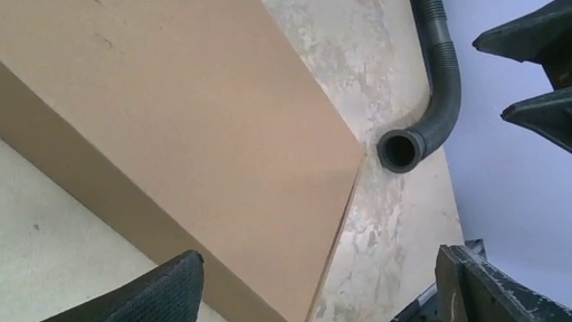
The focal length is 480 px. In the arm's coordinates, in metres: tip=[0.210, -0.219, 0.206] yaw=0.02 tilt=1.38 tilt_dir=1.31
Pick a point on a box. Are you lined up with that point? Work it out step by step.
Box: at (116, 57)
Spot straight below the gripper: (31, 300)
Gap right in the image ≈ -0.015 m (as if seen from straight overhead; perspective puts the point's pixel right of the landing spot)
Gap up in the image ≈ 0.117 m
Image right, in the arm's axes = (cos(yaw), sin(yaw)) = (cos(0.02), sin(0.02)) = (1.000, 0.020)
Image up, in the arm's axes = (-sin(yaw), cos(yaw)) = (-0.020, 1.000)
Move = gap right · image right + gap up · image up = -0.015 · (1.000, 0.020) + 0.117 · (-0.020, 1.000) = (-0.017, 0.117) m
New position = tip + move = (0.210, -0.219) + (-0.017, 0.117) = (0.193, -0.102) m
Length of the move = √((-0.017)² + 0.117²) = 0.118 m
Lined up (within 0.02 m)? 0.118 ≥ 0.02, so no
